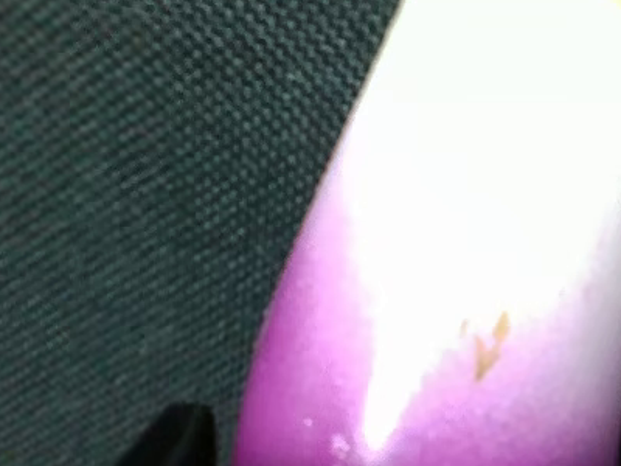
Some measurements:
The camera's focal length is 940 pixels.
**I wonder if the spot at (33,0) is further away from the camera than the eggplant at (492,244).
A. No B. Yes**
B. Yes

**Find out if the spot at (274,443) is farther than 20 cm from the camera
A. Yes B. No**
B. No

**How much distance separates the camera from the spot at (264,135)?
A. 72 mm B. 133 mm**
B. 133 mm

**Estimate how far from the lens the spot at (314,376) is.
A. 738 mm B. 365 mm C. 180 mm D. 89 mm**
D. 89 mm

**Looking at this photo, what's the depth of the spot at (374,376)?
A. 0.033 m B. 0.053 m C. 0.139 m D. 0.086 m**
D. 0.086 m

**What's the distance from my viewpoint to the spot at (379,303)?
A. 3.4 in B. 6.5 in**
A. 3.4 in

